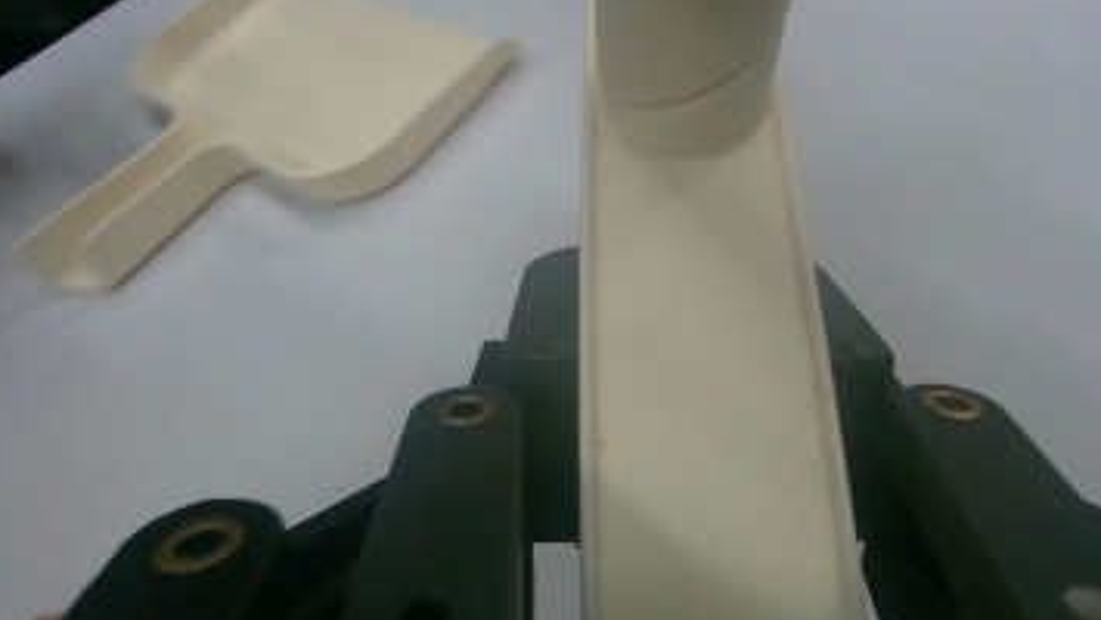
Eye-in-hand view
Operator: Is the handle at x=88, y=246 small enough across to fit a 70 millimetres opening?
Robot: Yep
Operator: Estimate the physical length of the handle at x=88, y=246 from the picture. (in mm) No need to be exact. Digits only.
Robot: 81
Operator: ok so the dustpan and the handle at x=88, y=246, which one is further away from the camera in this shot
Robot: dustpan
